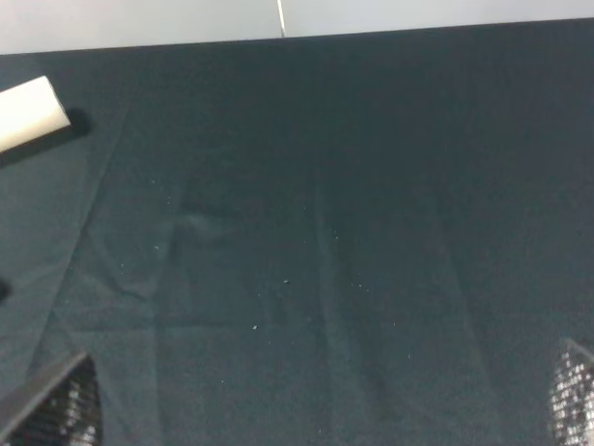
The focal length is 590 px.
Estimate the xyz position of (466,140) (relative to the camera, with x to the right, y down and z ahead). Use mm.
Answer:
(151, -74, 526)

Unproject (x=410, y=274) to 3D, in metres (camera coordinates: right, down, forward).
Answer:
(0.085, 0.038, 0.437)

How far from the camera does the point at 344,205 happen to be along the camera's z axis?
0.490 m

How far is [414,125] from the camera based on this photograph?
547 mm

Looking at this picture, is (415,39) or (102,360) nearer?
(102,360)

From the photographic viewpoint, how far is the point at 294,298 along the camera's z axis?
433 mm

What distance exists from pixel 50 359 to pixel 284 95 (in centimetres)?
32.9

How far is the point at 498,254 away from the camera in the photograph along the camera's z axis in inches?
17.40

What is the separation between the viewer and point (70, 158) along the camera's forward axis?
1.845 feet

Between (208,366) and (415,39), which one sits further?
(415,39)

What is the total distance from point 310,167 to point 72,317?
23.0 centimetres

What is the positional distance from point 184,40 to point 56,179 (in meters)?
0.244

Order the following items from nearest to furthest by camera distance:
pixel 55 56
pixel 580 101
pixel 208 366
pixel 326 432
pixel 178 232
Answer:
pixel 326 432 < pixel 208 366 < pixel 178 232 < pixel 580 101 < pixel 55 56

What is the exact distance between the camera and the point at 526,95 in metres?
0.560

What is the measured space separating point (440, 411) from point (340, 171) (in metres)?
0.226

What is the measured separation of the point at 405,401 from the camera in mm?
375

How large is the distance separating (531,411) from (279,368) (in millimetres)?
160

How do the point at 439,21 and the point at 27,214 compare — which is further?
the point at 439,21

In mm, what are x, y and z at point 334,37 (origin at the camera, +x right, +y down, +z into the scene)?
(42, -207, 658)

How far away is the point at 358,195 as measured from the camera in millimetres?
495

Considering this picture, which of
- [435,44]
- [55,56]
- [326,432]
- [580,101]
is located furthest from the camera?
[55,56]

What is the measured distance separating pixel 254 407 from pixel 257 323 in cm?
6.2

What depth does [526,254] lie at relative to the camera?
1.442 feet
